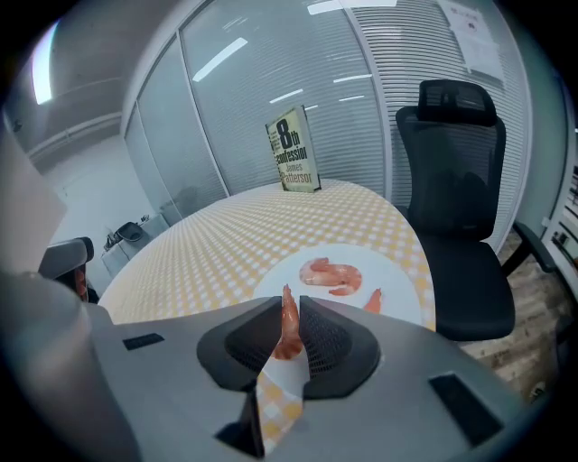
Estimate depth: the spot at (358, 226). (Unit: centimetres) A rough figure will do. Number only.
20
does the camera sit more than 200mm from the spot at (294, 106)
Yes
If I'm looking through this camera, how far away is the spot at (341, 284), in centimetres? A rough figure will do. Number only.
12
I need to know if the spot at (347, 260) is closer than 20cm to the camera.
Yes
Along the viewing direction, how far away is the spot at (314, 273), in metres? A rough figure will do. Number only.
0.14
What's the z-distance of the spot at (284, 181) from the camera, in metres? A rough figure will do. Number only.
0.49
